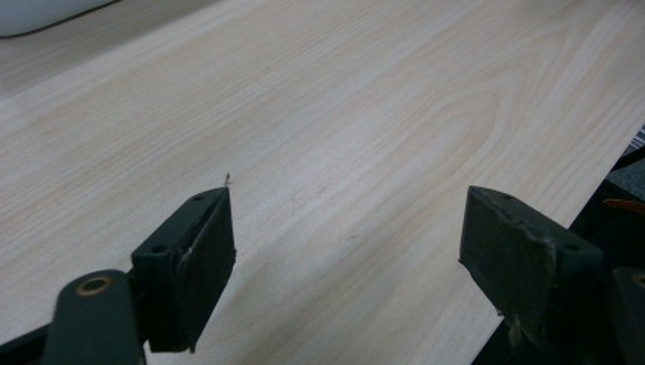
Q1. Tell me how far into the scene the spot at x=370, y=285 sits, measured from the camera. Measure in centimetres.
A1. Roughly 12.2 cm from the viewpoint.

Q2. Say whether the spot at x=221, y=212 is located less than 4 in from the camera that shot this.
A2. yes

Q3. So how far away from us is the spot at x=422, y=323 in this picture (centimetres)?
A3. I'd say 11.7 cm.

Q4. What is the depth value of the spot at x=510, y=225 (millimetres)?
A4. 76 mm from the camera.

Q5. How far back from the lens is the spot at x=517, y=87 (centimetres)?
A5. 17.4 cm or so.

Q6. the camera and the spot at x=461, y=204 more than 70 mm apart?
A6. yes

